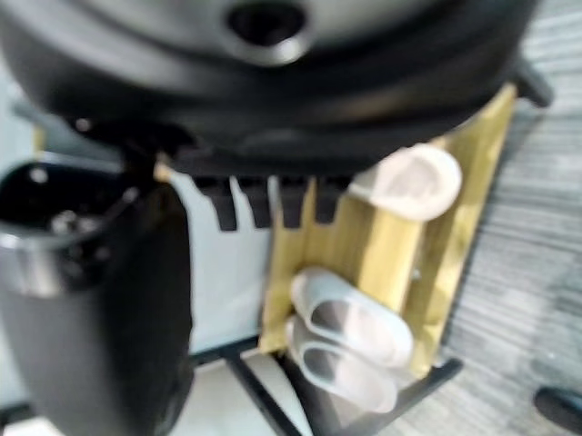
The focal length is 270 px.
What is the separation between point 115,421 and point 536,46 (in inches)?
27.74

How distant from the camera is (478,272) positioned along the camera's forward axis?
0.550 metres

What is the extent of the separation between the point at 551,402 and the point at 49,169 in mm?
700

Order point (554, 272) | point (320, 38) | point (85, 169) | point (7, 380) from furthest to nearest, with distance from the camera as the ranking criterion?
point (554, 272) → point (7, 380) → point (85, 169) → point (320, 38)

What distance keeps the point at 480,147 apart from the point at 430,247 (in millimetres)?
189

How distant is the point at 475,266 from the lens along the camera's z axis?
55.6 cm

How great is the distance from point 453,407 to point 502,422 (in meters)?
0.093

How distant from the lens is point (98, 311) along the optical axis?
0.201 feet

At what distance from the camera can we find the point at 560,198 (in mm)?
451

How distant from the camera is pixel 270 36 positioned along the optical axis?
0.044m

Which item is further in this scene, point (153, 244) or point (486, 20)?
point (153, 244)

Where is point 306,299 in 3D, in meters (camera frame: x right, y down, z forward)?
(0.028, 0.133, 0.493)

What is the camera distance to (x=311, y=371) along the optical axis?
47.5cm

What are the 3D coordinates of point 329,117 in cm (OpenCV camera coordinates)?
(0.7, -2.0, 5.2)

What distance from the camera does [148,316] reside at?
75 millimetres

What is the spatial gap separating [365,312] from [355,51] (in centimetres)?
42.7

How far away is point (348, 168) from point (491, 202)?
23.03 inches

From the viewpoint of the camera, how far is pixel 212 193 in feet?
0.398

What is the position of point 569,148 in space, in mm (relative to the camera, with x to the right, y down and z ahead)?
(449, -124, 438)

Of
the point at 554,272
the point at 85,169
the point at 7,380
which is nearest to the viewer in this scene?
the point at 85,169

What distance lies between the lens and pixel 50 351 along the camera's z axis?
6.3cm

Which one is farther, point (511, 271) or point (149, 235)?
point (511, 271)

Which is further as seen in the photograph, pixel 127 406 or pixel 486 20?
pixel 127 406
